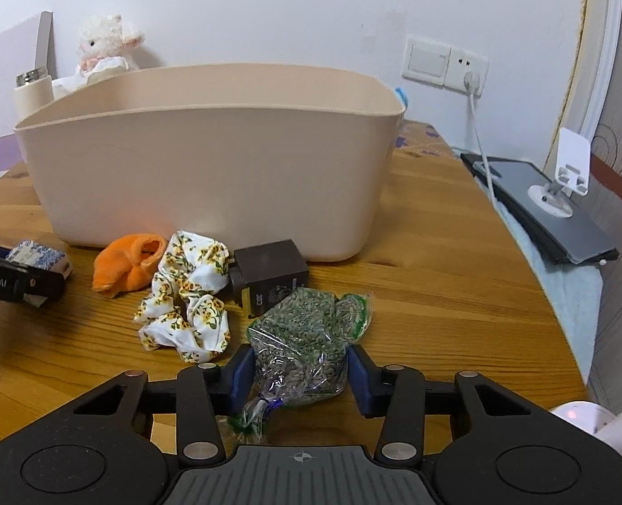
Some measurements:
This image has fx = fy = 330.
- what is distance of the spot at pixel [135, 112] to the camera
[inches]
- 6.2 in
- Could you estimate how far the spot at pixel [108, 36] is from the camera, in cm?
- 43.9 cm
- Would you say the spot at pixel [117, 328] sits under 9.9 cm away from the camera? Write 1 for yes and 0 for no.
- 0
